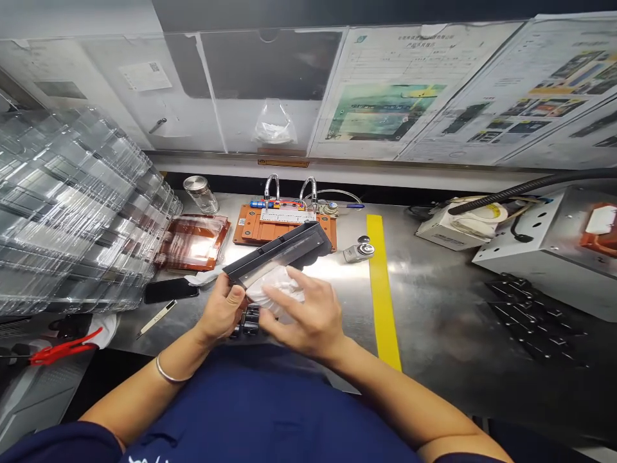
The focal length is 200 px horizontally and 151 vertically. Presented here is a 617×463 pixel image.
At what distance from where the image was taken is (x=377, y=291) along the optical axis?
2.238 ft

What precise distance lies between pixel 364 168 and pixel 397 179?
124 mm

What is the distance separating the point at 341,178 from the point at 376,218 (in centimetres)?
23.0

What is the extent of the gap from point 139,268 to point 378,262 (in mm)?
717

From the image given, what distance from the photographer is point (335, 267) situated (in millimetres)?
729

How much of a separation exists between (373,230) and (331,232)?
0.188 meters

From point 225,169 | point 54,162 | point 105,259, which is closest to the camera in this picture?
point 54,162

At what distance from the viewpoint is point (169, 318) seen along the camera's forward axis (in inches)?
19.86

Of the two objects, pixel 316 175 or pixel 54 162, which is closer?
pixel 54 162

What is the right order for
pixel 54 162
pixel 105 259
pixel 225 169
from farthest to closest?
1. pixel 225 169
2. pixel 105 259
3. pixel 54 162

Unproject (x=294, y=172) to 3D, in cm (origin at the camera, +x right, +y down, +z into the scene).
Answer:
(-4.7, -24.9, 65.3)

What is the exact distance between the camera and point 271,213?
0.634 m

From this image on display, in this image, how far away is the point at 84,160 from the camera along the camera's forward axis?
265 mm

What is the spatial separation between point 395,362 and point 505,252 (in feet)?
1.585

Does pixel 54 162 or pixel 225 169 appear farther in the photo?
pixel 225 169

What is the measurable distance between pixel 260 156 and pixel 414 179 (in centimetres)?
49.9

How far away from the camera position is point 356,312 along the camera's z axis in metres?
0.639

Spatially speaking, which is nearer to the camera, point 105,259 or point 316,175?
point 105,259

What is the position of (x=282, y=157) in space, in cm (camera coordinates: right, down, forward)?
(-7.4, -27.2, 56.2)

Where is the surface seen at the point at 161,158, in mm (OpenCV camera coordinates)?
(-457, -311, 535)

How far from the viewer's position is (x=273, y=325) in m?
0.250

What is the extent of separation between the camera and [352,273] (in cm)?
71.7

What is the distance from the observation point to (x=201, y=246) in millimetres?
571
